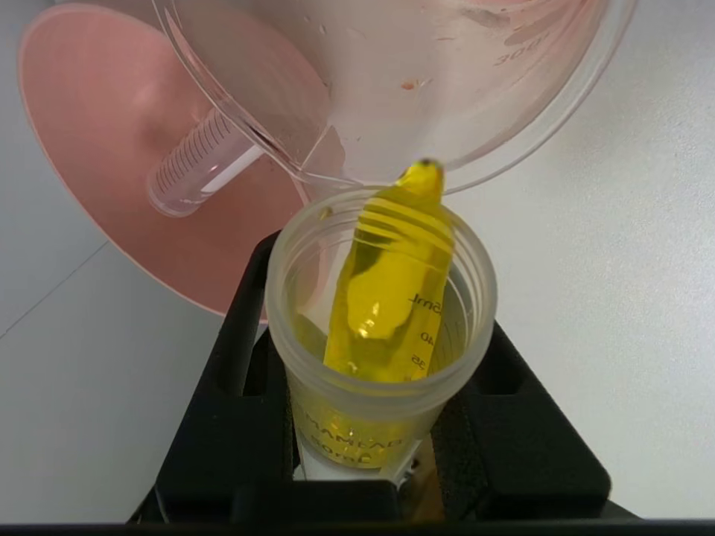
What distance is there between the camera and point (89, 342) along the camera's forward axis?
1.378ft

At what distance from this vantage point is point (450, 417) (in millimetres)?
84

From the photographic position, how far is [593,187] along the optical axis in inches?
7.75

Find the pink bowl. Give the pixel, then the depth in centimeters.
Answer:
(122, 150), 23.7 centimeters

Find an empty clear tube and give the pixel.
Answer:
[196,164]

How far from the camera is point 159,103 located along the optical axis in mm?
233

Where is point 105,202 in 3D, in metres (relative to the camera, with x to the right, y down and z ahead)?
(-0.131, -0.034, 0.237)

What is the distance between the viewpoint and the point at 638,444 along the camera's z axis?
11.56 inches

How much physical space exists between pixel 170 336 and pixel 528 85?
1.688 ft

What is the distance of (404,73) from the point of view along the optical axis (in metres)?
0.20

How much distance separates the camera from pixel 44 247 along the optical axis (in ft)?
1.06

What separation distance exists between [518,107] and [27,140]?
27.5 centimetres

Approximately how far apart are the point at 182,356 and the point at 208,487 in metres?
0.63

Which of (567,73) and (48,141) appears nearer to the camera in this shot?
(567,73)

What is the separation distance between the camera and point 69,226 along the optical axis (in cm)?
33.9

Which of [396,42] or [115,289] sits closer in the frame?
[396,42]

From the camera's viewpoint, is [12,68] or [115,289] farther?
[115,289]

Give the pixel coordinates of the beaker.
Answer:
[405,83]

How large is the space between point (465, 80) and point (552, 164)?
4.8cm

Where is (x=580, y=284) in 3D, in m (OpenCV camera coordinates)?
(0.102, 0.007, 0.233)
